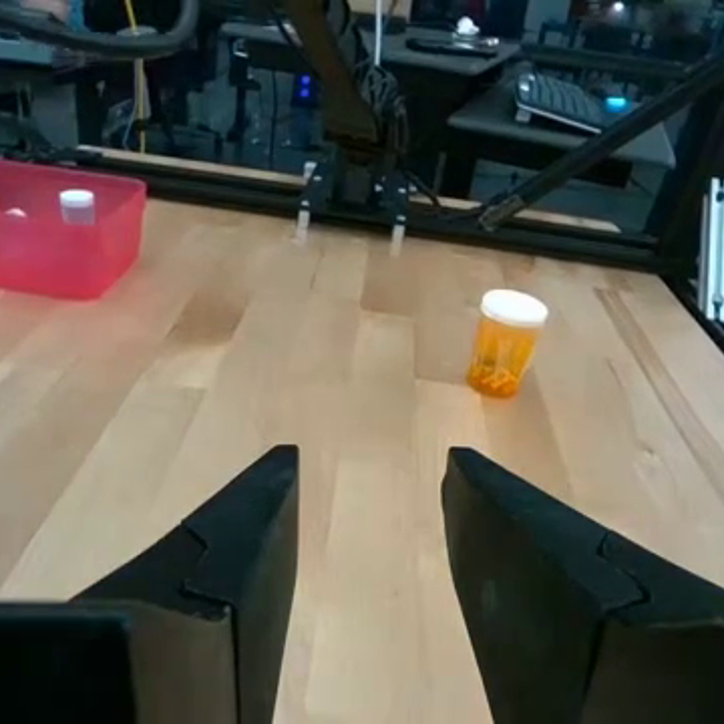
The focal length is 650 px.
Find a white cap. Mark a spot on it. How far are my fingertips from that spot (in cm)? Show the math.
Where the fingertips would meet: at (376, 482), depth: about 11.0 cm
White cap: at (507, 304), depth: about 46.2 cm
Forward = object depth - fingertip depth = 46.2 - 11.0 = 35.2 cm
Right of the fingertips: about 12.6 cm
Down from the fingertips: about -6.4 cm
Total distance = sqrt(forward^2 + right^2 + down^2) = sqrt(35.2^2 + 12.6^2 + (-6.4)^2) = 37.9 cm
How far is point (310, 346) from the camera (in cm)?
50.9
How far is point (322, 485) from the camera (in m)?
0.370
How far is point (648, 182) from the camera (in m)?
1.041
